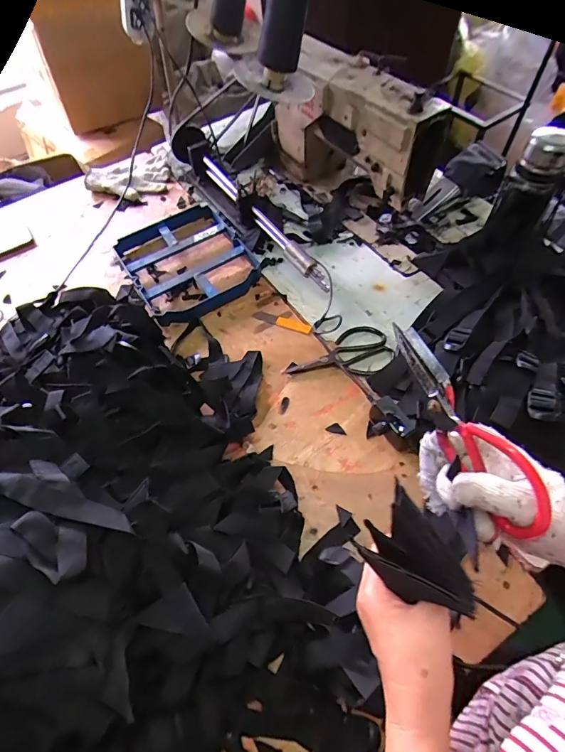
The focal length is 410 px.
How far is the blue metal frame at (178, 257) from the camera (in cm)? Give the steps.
Edge pixels: (135, 291), (238, 235)
True size parallel to the image plane ≈ 22.7 cm
Size in pixels = √((238 - 135)² + (291 - 235)²) = 117 px
Distance = focal length × true size / size in pixels = 410 × 22.7 / 117 = 79.5 cm
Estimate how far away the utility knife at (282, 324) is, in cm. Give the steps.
Edge pixels: (253, 314), (312, 329)
True size parallel to the image plane ≈ 10.8 cm
Size in pixels = √((312 - 253)² + (329 - 314)²) = 61 px
Distance = focal length × true size / size in pixels = 410 × 10.8 / 61 = 72.6 cm
